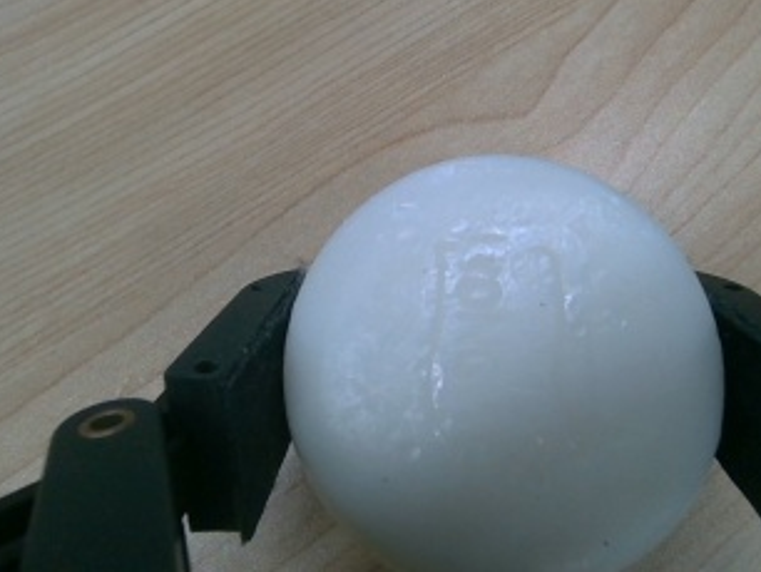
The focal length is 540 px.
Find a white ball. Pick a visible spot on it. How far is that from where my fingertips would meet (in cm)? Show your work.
Where the fingertips would meet: pixel (476, 309), depth ≈ 11.4 cm
White ball: pixel (506, 361), depth ≈ 6.7 cm
Ahead = object depth - fingertip depth = 6.7 - 11.4 = -4.7 cm
Right of the fingertips ≈ 0.0 cm
Down from the fingertips ≈ 0.3 cm
Straight-line distance = √(ahead² + right² + down²) = √((-4.7)² + 0.0² + 0.3²) = 4.7 cm
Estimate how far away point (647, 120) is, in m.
0.121
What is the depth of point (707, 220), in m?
0.115
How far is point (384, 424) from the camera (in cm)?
6.7
